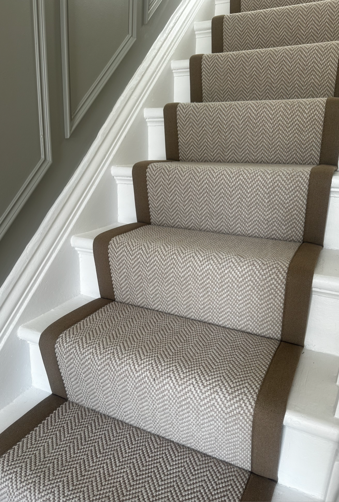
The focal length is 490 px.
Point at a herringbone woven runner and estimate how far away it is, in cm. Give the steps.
Position in the image: (168, 376)
Endpoints: (57, 341), (254, 403)
Apparent size = √((254 - 57)² + (403 - 341)²) = 207 px
Real size ≈ 48.0 cm
Depth = focal length · real size / apparent size = 490 · 48.0 / 207 = 113.6 cm
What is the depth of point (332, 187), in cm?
127.8
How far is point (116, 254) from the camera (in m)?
1.359
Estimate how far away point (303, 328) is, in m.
1.156
